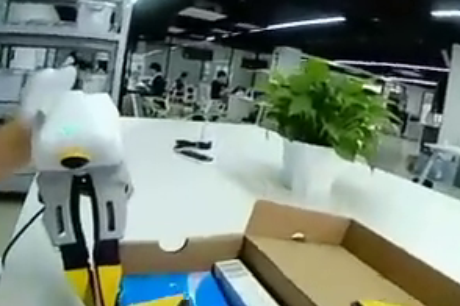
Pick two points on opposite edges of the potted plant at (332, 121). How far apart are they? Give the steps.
Real size ~ 25.5 cm
Endpoints: (281, 134), (385, 109)
Apparent size = sqrt((385 - 281)**2 + (134 - 109)**2) = 107 px
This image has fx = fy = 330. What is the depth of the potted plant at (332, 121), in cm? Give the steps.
Depth = focal length * real size / apparent size = 330 * 25.5 / 107 = 78.6 cm
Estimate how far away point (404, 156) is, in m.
4.897
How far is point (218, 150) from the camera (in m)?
1.171
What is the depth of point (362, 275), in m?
0.327
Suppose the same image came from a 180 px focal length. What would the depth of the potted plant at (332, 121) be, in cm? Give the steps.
Depth = focal length * real size / apparent size = 180 * 25.5 / 107 = 42.9 cm
